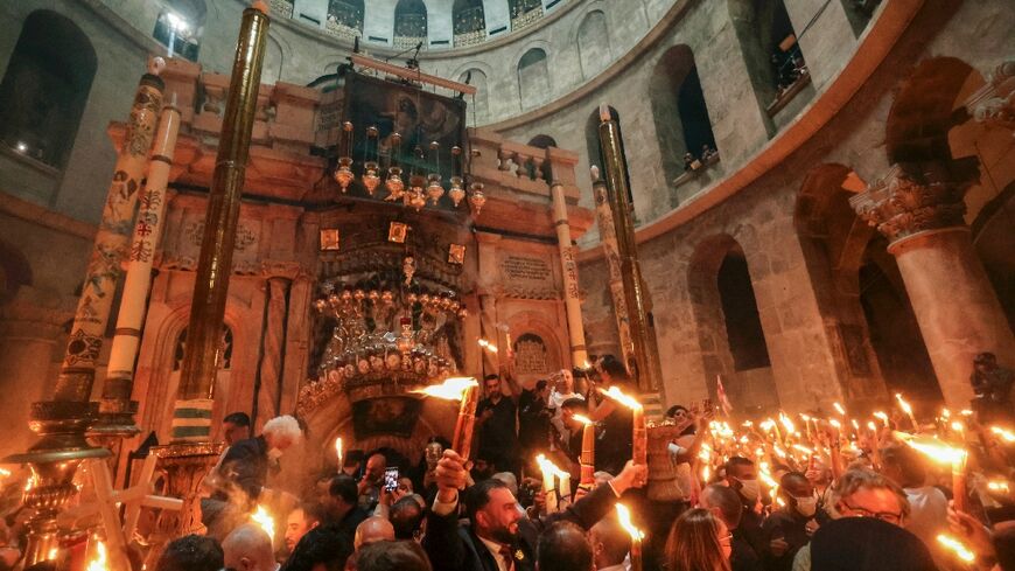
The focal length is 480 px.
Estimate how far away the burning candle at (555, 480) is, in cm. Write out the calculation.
Edge pixels: (542, 454), (553, 513)
True size: about 36.0 cm
Size in pixels = sqrt((553 - 542)^2 + (513 - 454)^2) = 60 px
Distance = focal length * true size / size in pixels = 480 * 36.0 / 60 = 288.0 cm
